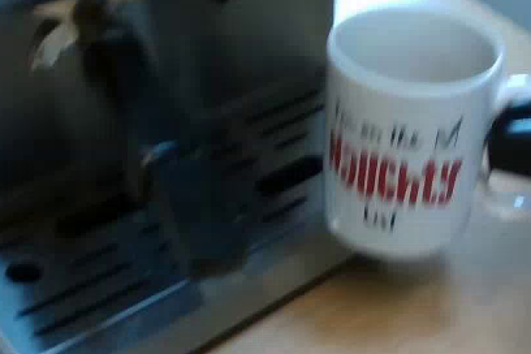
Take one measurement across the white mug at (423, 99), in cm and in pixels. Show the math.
Physical span ~ 12.9 cm
Opposite edges: (325, 207), (487, 30)
Apparent span = sqrt((487 - 325)**2 + (207 - 30)**2) = 240 px
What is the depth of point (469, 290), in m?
0.526
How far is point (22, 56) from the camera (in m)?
0.393
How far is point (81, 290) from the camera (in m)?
0.409
